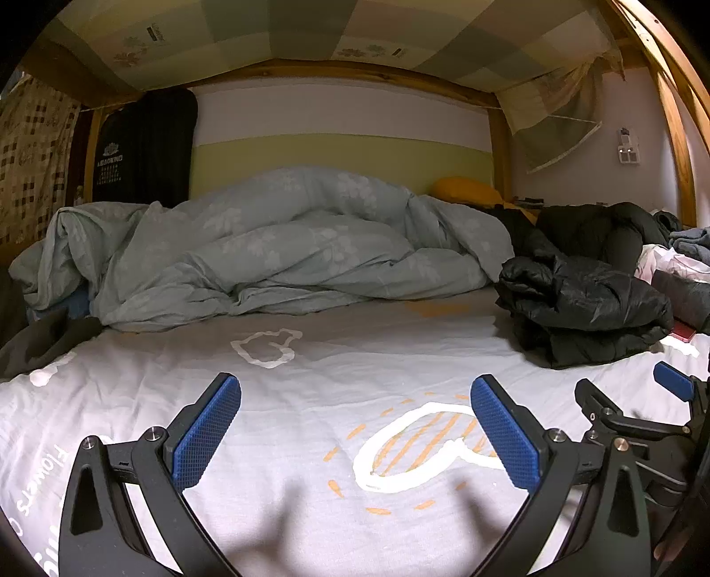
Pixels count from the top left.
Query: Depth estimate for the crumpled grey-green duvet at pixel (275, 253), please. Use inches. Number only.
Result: 19.5
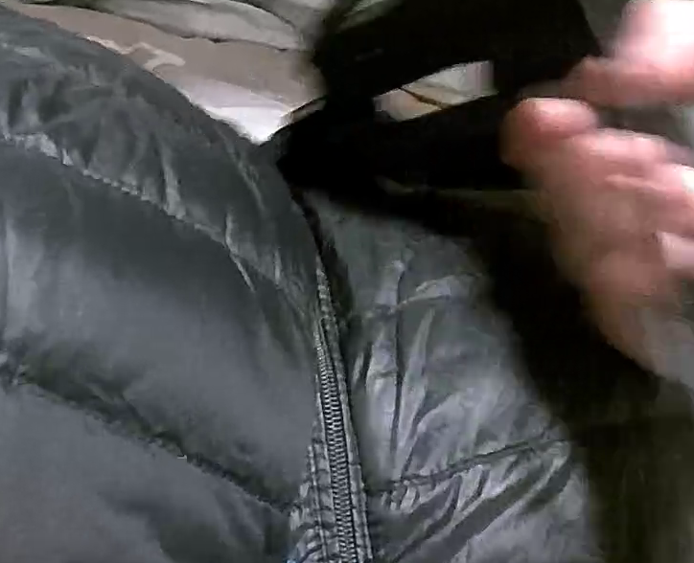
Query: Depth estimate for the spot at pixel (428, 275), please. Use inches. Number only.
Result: 6.7
